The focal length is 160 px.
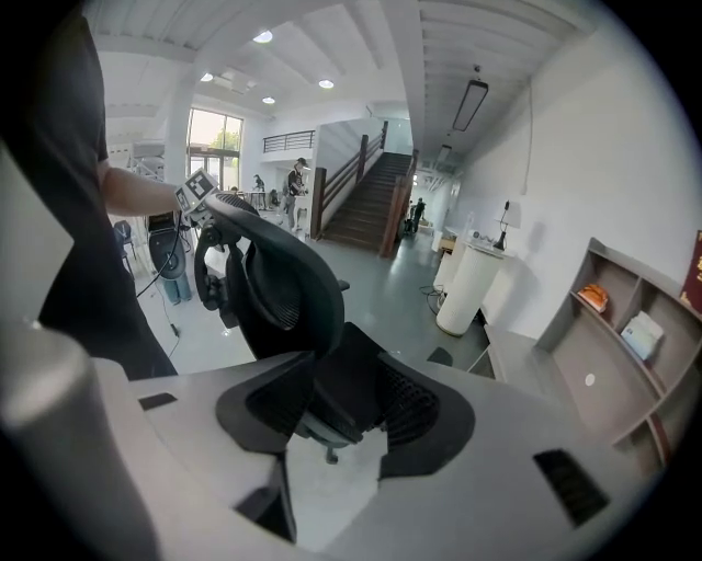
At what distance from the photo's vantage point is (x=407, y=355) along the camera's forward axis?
41.91 inches

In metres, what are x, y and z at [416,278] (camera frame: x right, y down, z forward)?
(0.947, 0.051, 2.184)

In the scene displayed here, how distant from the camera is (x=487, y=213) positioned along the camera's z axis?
1758 mm

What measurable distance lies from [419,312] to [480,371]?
32.80 inches

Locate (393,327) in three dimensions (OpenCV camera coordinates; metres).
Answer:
(0.381, 0.435, 1.322)

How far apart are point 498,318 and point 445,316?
0.499 m

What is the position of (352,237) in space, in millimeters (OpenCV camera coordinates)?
(97, -726, 3111)

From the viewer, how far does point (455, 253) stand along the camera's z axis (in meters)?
1.604

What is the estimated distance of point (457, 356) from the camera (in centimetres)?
104.4

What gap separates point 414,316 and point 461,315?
16.80 inches

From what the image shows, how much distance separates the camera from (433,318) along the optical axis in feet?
4.765

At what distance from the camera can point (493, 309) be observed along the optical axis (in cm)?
125.2

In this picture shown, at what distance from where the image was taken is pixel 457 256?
1.579 meters

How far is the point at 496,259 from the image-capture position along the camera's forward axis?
0.905m

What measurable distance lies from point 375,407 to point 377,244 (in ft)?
8.631

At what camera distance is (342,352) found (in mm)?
821
